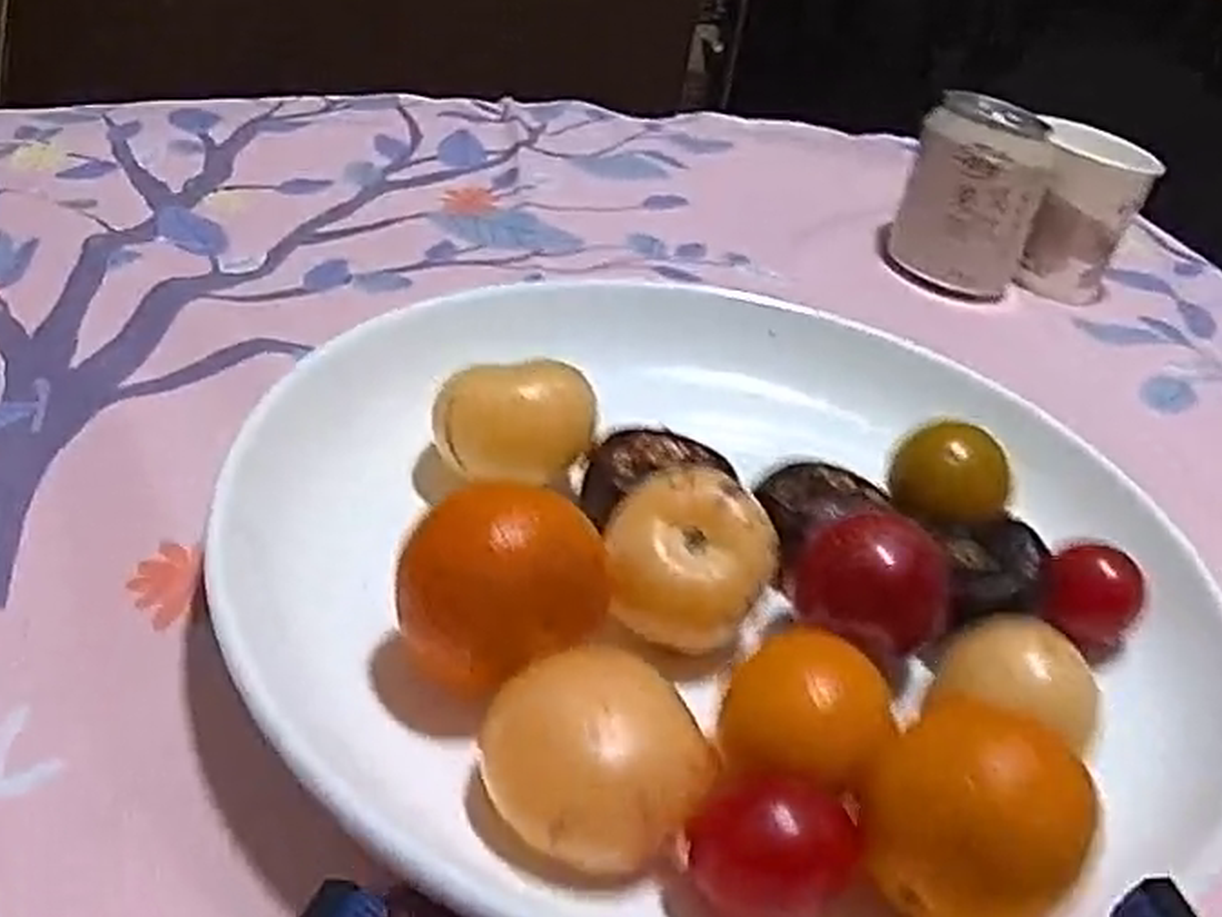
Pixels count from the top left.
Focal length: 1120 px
The z-distance from the camera to the dark fruit seen at (625, 458) is 28.2cm.
The depth of the white oval plate is 25.0cm.
The camera sees the red tomato seen at (765, 852) at a depth of 19.4cm.
The straight-line distance between the red tomato seen at (765, 852) and the dark fruit seen at (625, 458) is 12.5cm.
Seen from the camera, the drink can seen at (977, 187) lies at a depth of 48.3cm.
The red tomato seen at (765, 852) has a width of 2.8cm.
